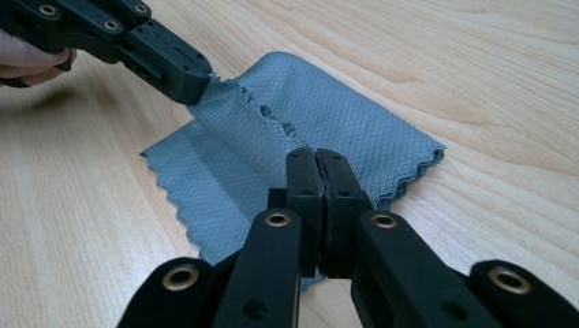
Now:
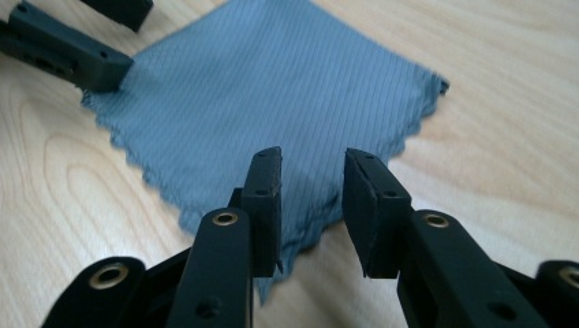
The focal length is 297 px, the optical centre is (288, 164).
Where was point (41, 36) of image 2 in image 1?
moved
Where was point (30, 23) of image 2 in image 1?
moved
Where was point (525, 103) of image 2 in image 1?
[557, 99]
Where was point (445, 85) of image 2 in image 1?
moved
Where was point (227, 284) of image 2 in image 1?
on the gripper
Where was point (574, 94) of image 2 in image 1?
out of view
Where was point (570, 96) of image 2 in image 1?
out of view
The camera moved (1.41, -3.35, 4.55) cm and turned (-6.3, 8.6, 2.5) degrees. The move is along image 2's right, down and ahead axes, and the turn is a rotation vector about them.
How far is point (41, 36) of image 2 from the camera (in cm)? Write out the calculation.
Same point in image 1: it moved, so can't triangulate
Depth by eye ≈ 10.9 cm
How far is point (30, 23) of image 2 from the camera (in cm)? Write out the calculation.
Same point in image 1: it moved, so can't triangulate
Depth by eye ≈ 10.5 cm
